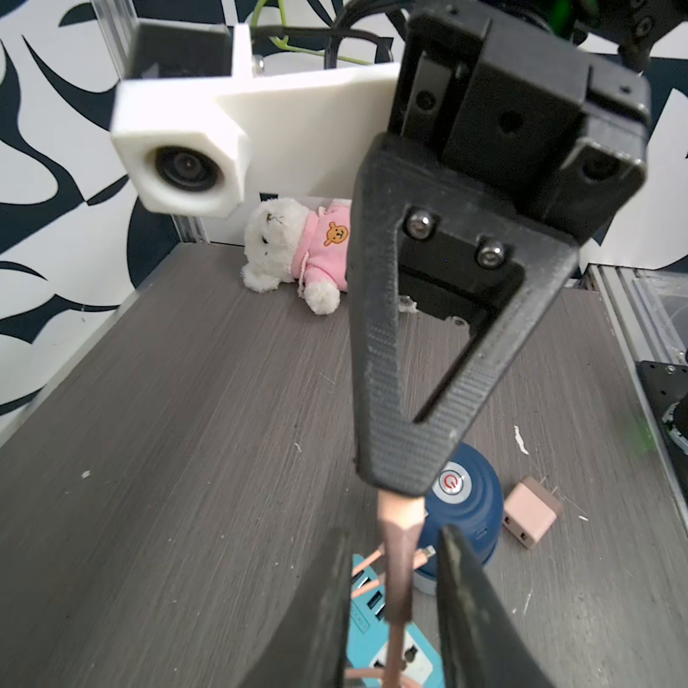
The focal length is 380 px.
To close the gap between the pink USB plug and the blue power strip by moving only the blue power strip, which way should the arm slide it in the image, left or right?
Right

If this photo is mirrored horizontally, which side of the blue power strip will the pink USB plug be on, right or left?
Left

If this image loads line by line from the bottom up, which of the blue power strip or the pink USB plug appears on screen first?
The blue power strip

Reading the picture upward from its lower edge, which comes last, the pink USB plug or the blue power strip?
The pink USB plug

